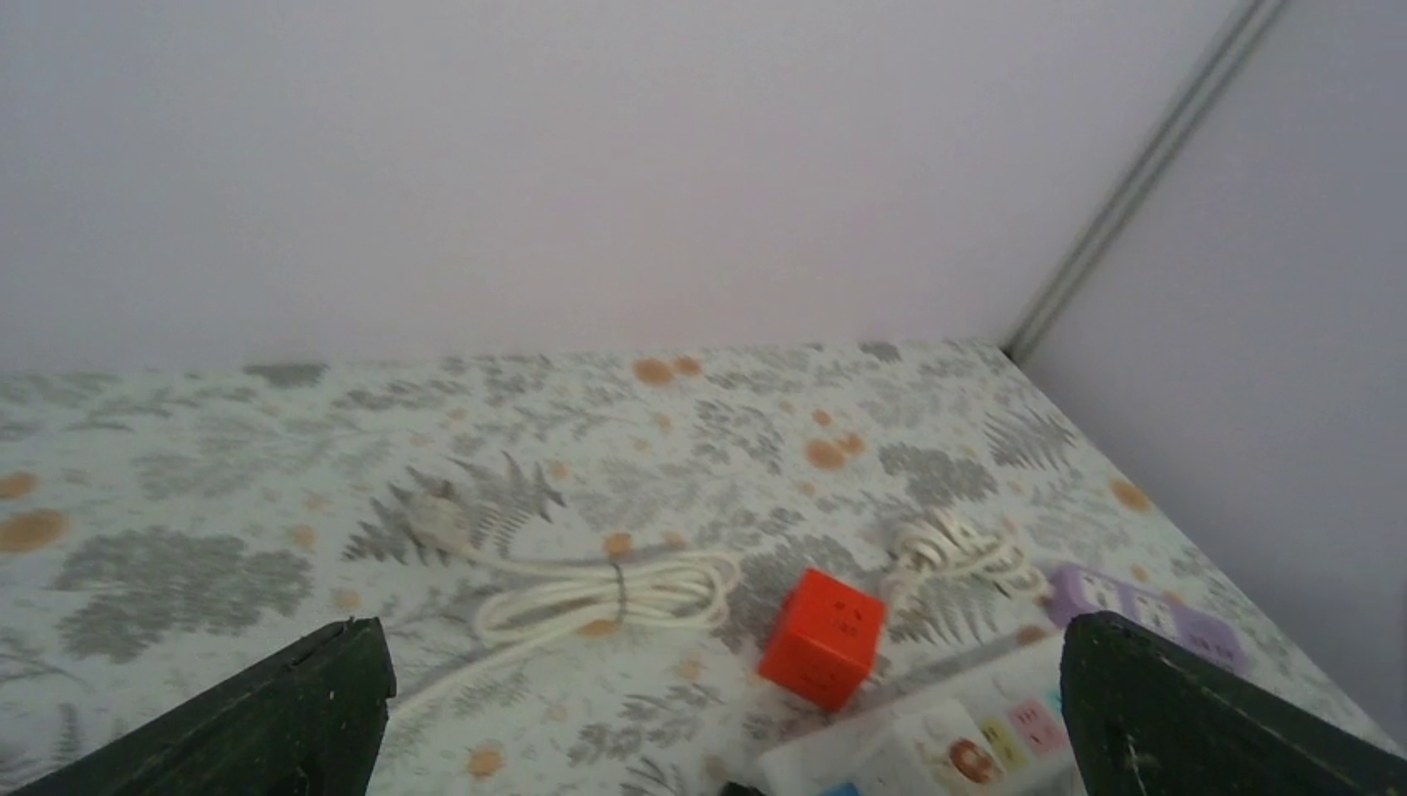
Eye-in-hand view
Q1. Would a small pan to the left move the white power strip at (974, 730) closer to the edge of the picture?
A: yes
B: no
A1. A

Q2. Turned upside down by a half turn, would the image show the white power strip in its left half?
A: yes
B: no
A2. A

